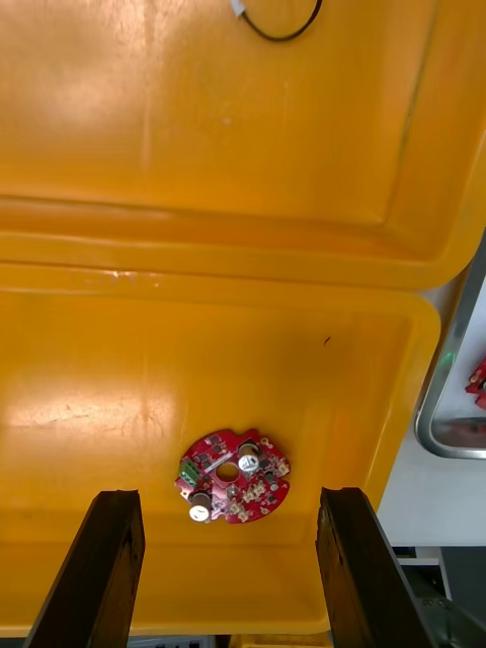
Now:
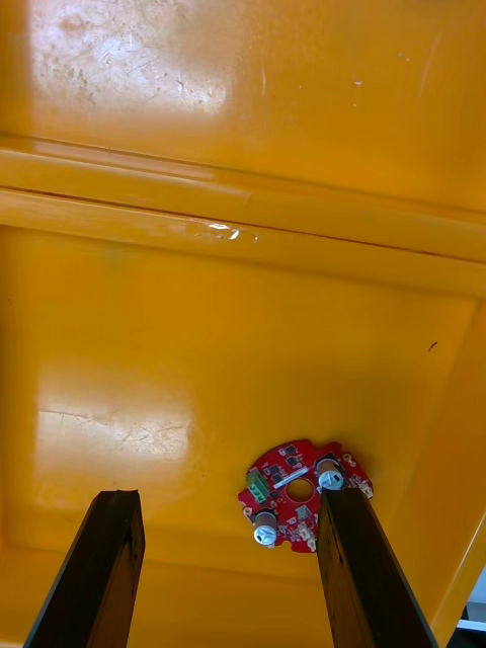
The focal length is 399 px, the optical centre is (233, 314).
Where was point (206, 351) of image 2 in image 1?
[127, 362]
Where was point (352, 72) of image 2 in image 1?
[222, 112]
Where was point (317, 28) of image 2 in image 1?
[184, 76]
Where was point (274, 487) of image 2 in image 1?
[205, 471]
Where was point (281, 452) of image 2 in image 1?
[207, 441]
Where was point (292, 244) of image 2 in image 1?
[165, 282]
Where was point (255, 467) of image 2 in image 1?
[187, 456]
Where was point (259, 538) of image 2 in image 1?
[194, 515]
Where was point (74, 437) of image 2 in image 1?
[21, 446]
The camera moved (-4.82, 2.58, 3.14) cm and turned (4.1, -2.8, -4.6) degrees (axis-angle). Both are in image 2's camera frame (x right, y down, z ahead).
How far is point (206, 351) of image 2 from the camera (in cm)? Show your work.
In image 1: (127, 362)
Lens distortion: small
With the camera's turn undone = (127, 362) rotated by (-4.1, 2.8, 4.6) degrees = (142, 383)
Parallax in x = 142 − 206 = -64 px
Pixels from centre = 142 − 233 = -91 px
Depth = (focal length × move right − pixels from centre × move ahead) / parallax = (399 × (-4.82) − (-91) × 3.14) / (-64) = (-1923.18 − (-285.74)) / (-64) = -1637.44 / (-64) = 25.6 cm
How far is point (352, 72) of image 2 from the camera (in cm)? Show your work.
In image 1: (222, 112)
Lens distortion: small
With the camera's turn undone = (222, 112) rotated by (-4.1, 2.8, 4.6) degrees = (256, 147)
Parallax in x = 256 − 352 = -96 px
Pixels from centre = 256 − 233 = 23 px
Depth = (focal length × move right − pixels from centre × move ahead) / parallax = (399 × (-4.82) − 23 × 3.14) / (-96) = (-1923.18 − 72.22) / (-96) = -1995.4 / (-96) = 20.8 cm
